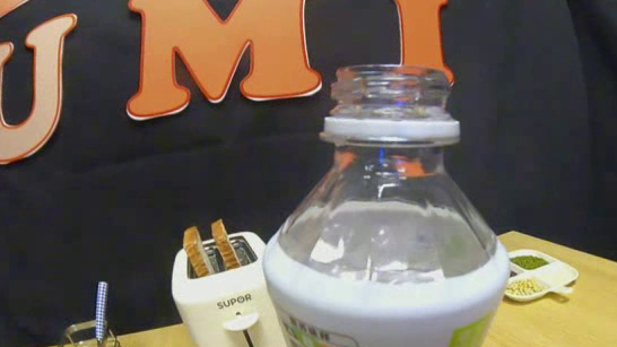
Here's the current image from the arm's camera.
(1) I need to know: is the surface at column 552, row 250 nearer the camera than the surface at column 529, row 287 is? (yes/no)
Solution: No
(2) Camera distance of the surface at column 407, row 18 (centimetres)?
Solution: 69.5 cm
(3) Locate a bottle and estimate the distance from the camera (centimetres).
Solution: column 382, row 341, 6.6 cm
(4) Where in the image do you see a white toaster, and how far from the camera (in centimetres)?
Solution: column 229, row 324, 29.7 cm
